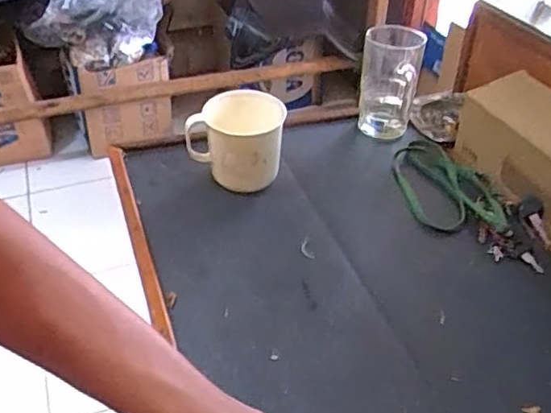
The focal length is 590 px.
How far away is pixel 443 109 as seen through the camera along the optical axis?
80.3cm

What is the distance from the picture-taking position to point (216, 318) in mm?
559

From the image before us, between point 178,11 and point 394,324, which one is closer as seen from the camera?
point 394,324

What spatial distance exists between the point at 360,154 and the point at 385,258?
0.190 m

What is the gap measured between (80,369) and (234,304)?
0.766 feet

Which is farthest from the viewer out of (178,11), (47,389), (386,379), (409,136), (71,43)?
(178,11)

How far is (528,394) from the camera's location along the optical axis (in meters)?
0.484

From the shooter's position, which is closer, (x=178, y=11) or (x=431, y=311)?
(x=431, y=311)

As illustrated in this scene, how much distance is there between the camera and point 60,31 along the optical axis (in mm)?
1667

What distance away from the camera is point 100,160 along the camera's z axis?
1.778 m

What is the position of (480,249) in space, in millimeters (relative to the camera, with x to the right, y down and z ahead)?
(211, 44, 606)

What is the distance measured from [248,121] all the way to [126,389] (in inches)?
14.20

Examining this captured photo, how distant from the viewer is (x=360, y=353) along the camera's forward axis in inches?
20.69

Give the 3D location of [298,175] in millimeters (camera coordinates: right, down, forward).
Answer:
(28, -38, 707)

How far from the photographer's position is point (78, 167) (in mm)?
1753

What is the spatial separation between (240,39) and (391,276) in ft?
4.888

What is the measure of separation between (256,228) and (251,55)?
4.450ft

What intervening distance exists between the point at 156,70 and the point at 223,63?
12.53 inches

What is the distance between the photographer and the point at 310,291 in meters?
0.572

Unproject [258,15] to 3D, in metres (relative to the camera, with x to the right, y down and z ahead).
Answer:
(-0.053, -0.609, 1.881)

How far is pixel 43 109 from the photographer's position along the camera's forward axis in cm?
164.8

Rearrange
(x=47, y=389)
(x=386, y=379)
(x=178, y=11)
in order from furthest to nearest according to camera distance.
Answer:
(x=178, y=11) → (x=47, y=389) → (x=386, y=379)

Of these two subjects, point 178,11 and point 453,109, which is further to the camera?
point 178,11
